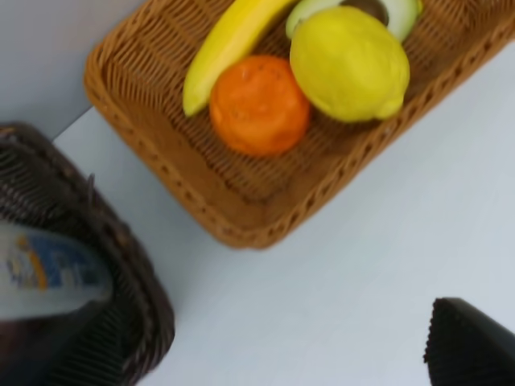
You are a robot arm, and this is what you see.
A speaker who always confuses left and right asks for 'the right one' of the lemon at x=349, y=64 and the banana in this picture. Which do they actually want, the lemon or the banana?
The banana.
If the camera swivels sideways, in which direction, right or left, is the lemon lost before it is ever centred?
Left.
